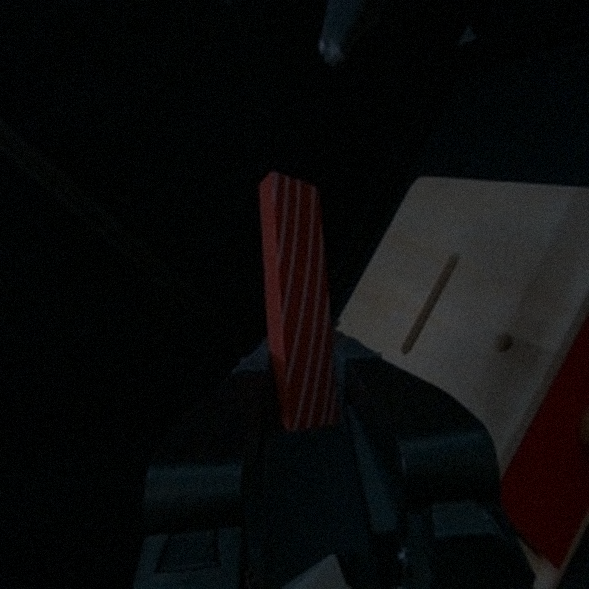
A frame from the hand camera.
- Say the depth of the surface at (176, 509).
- Roughly 6.9 cm.
